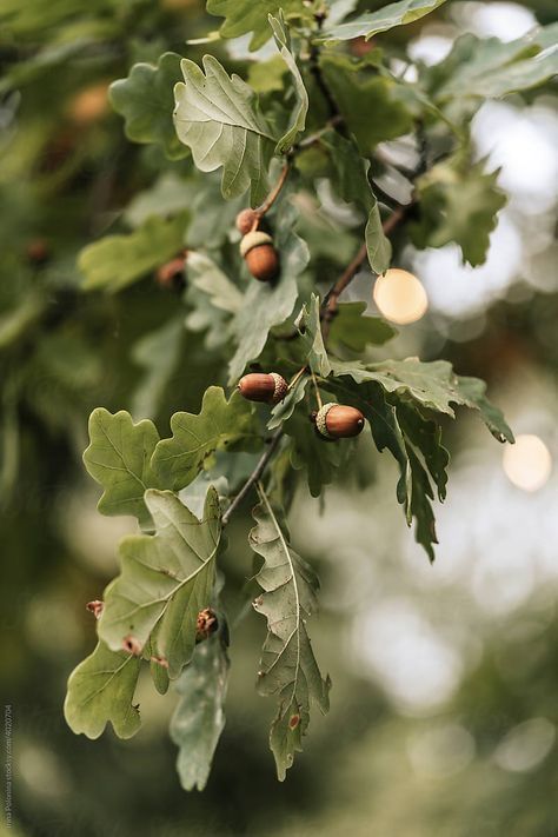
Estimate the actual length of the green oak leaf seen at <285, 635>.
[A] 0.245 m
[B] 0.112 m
B

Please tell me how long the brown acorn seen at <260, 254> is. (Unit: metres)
0.023 m

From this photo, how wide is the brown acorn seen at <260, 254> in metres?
0.014 m

